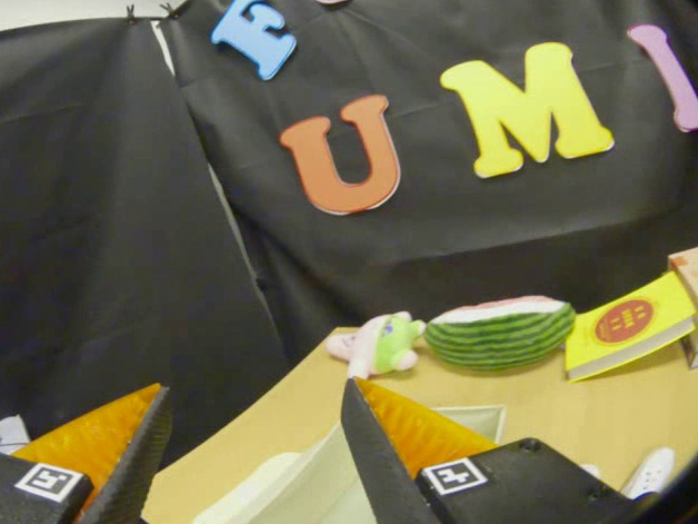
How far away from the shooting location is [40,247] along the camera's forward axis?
29.11 inches

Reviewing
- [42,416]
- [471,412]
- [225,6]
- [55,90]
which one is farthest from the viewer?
[225,6]

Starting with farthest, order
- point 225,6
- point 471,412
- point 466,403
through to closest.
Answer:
point 225,6
point 466,403
point 471,412

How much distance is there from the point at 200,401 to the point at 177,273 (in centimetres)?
48.4

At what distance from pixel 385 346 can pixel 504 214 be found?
461 millimetres

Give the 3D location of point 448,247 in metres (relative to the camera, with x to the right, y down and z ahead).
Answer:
(0.262, -0.041, 0.928)

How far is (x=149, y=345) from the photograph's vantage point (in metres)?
0.930

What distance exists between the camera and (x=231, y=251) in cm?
116.1

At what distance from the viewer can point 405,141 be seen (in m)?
0.906

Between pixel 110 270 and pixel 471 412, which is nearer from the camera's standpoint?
pixel 471 412

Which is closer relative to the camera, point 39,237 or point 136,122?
point 39,237

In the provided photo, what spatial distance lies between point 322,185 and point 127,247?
2.028ft

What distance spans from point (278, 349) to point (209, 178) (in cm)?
73.1

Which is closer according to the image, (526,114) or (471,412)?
(471,412)

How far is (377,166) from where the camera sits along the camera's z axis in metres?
0.960

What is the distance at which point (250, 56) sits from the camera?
1023 mm

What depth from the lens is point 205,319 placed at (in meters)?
1.064

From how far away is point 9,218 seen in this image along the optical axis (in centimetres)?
66.6

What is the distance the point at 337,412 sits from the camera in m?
0.674

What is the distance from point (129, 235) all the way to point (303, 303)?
2.007 feet

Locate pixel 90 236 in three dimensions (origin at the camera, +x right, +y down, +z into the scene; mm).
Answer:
(-741, -85, 864)

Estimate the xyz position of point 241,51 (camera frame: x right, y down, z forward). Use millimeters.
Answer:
(-322, -844, 1034)

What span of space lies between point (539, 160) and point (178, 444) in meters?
1.393
